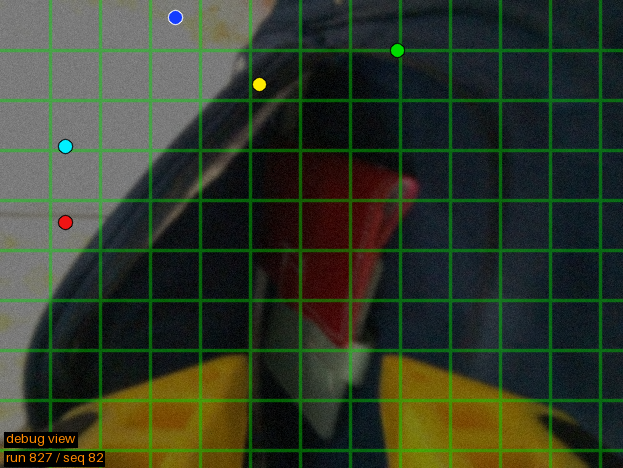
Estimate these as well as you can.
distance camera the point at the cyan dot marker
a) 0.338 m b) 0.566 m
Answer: b
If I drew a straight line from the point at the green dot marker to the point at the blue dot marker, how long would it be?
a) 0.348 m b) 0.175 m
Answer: a
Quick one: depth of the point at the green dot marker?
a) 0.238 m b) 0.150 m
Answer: b
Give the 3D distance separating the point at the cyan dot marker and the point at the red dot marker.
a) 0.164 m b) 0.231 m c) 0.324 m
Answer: b
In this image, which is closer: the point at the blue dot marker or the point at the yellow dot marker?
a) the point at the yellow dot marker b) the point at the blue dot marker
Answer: a
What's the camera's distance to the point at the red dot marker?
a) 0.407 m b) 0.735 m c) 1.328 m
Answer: b
